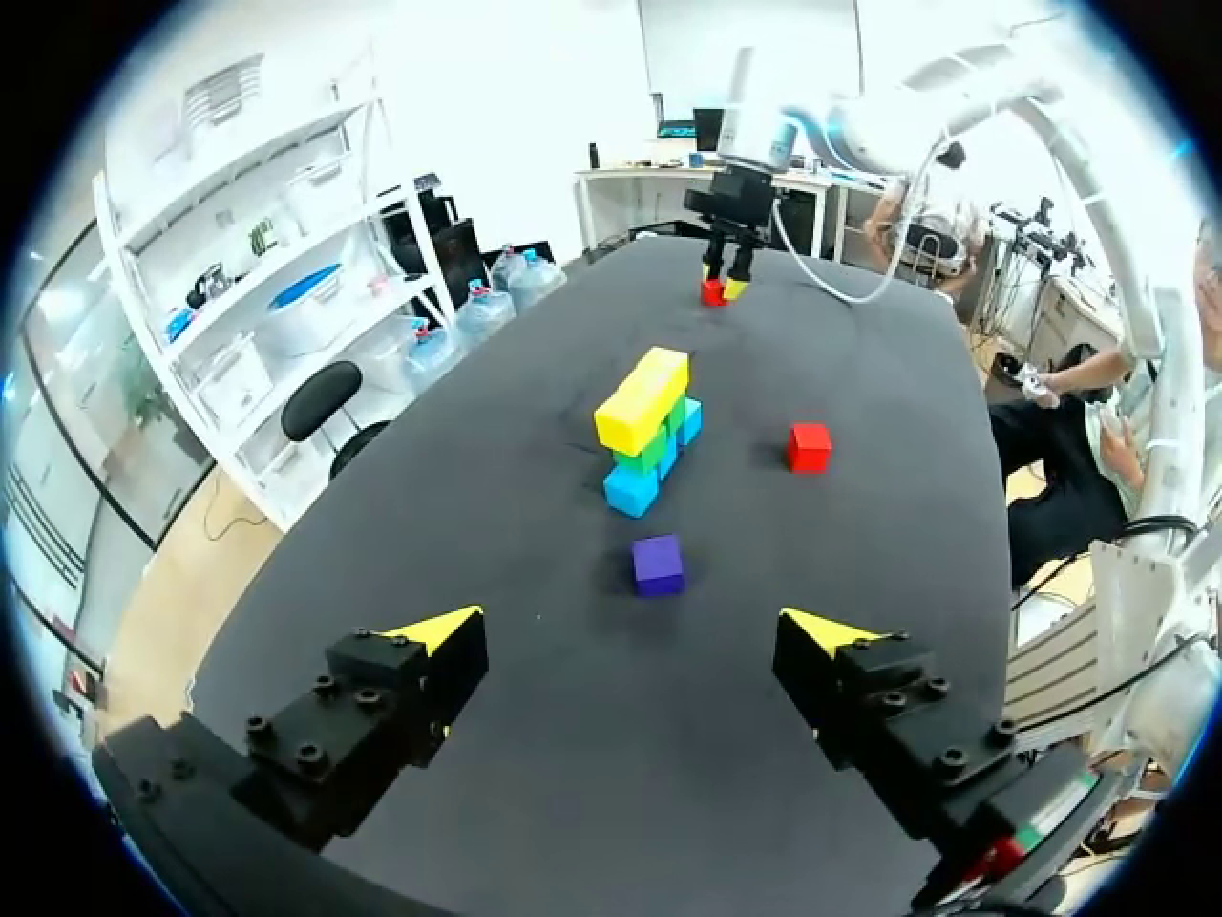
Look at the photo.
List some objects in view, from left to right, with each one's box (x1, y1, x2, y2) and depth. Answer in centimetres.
- black chair: [281, 361, 388, 480]; 94.1 cm
- yellow block: [380, 606, 483, 655]; 8.5 cm
- clear plastic water jug: [456, 279, 516, 348]; 152.0 cm
- clear plastic water jug: [510, 248, 565, 313]; 168.8 cm
- white desk: [577, 166, 834, 250]; 273.6 cm
- yellow block: [594, 348, 689, 457]; 26.0 cm
- blue block: [603, 464, 659, 518]; 29.7 cm
- green block: [613, 424, 668, 474]; 30.2 cm
- purple cube: [632, 535, 684, 596]; 25.7 cm
- blue block: [678, 397, 703, 447]; 35.6 cm
- yellow block: [781, 608, 888, 657]; 8.2 cm
- red cube: [787, 424, 832, 474]; 30.7 cm
- black chair: [905, 224, 959, 285]; 139.4 cm

